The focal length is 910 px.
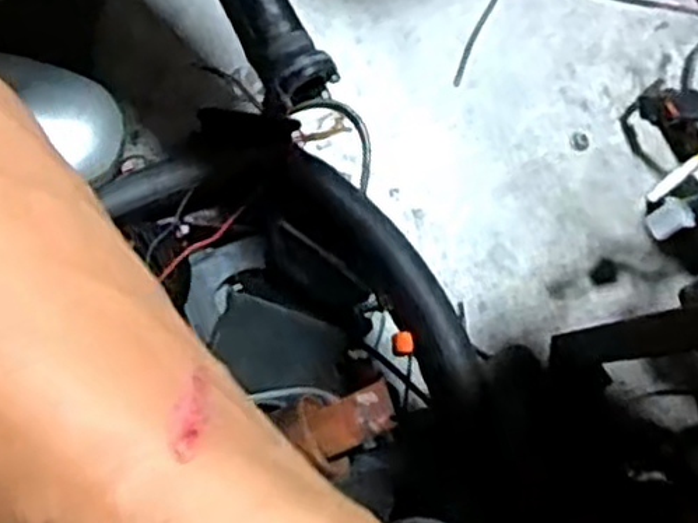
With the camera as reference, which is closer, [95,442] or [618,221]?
[95,442]

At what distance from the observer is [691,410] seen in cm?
64.8

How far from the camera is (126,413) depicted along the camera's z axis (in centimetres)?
17.0

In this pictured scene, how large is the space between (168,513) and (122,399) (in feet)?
0.077

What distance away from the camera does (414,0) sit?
671 millimetres

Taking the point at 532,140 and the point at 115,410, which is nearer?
the point at 115,410

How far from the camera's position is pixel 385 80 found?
65.5 centimetres

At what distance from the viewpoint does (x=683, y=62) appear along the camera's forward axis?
0.690 m

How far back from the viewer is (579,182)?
2.182ft

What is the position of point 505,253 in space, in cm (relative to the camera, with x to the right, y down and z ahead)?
(10.3, -0.5, 64.6)

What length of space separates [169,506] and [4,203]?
2.80 inches

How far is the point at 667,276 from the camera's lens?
0.654 m

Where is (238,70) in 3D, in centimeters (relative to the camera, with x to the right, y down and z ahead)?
(-7.8, -13.5, 63.9)

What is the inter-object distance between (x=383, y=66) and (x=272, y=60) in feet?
0.283

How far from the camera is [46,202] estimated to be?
19.1cm

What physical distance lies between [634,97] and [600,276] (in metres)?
0.132

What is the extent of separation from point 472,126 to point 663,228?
148 mm

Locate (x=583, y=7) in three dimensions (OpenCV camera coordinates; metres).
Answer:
(0.164, -0.182, 0.688)

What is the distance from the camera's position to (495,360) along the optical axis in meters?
0.621

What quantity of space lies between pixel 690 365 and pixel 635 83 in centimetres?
19.8

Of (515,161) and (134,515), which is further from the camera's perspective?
(515,161)
